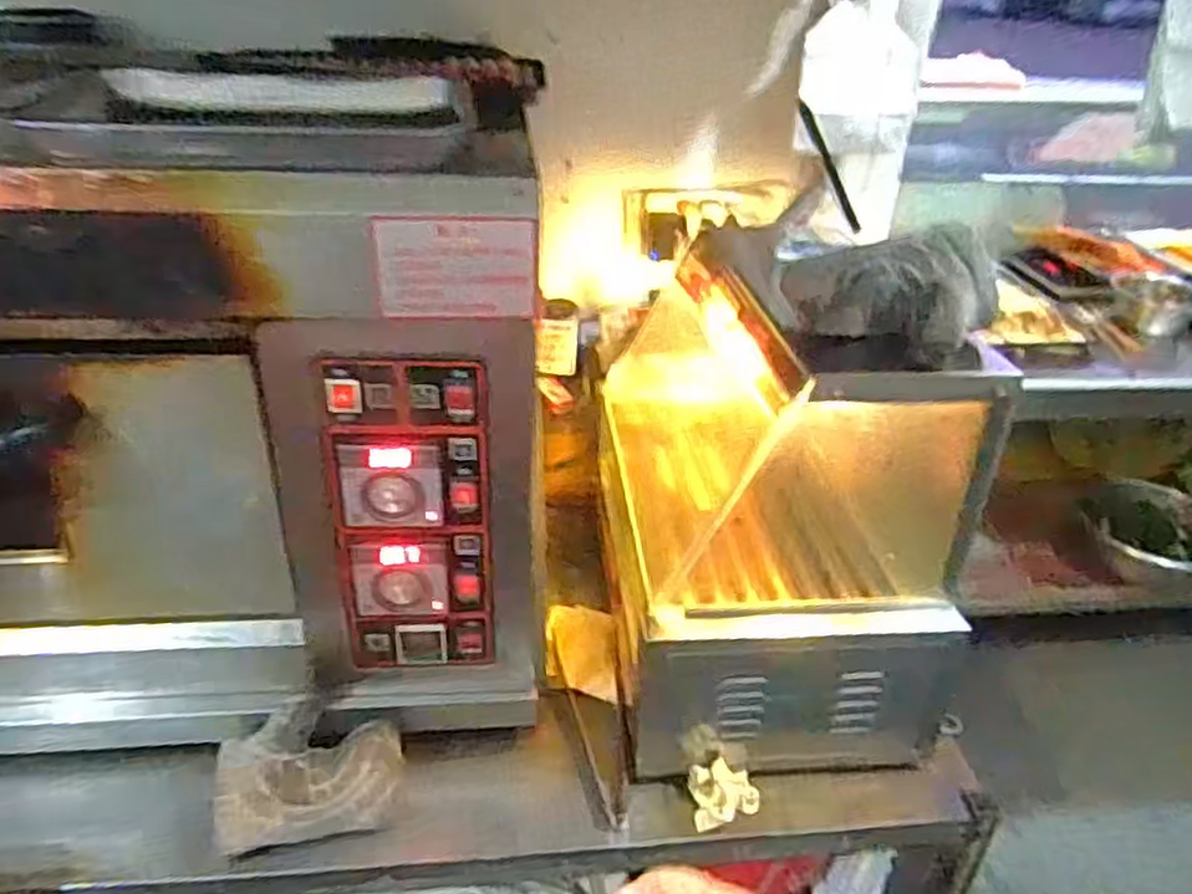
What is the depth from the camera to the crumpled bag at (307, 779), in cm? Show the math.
Edge pixels: (213, 777), (403, 777)
Actual size parallel to the image plane: about 19.4 cm
Size in pixels = 403 - 213 = 190 px
Focal length: about 840 px
Depth = focal length * actual size / size in pixels = 840 * 19.4 / 190 = 85.8 cm
